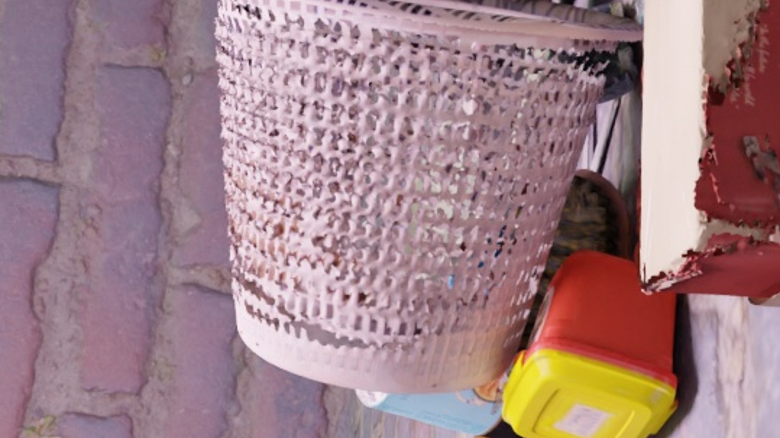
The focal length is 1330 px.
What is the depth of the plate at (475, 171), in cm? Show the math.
Opposite edges: (484, 44), (485, 300)
Physical size across the view: about 19.6 cm
Apparent size = sqrt((485 - 484)^2 + (300 - 44)^2) = 256 px
Distance = focal length * physical size / apparent size = 1330 * 19.6 / 256 = 101.8 cm
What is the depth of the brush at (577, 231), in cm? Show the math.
Opposite edges: (581, 169), (523, 349)
Physical size across the view: about 10.9 cm
Apparent size = sqrt((581 - 523)^2 + (349 - 169)^2) = 189 px
Distance = focal length * physical size / apparent size = 1330 * 10.9 / 189 = 76.7 cm
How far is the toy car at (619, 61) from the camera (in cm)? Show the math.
Opposite edges: (609, 2), (627, 95)
Physical size across the view: about 5.6 cm
Apparent size = sqrt((627 - 609)^2 + (95 - 2)^2) = 95 px
Distance = focal length * physical size / apparent size = 1330 * 5.6 / 95 = 78.4 cm
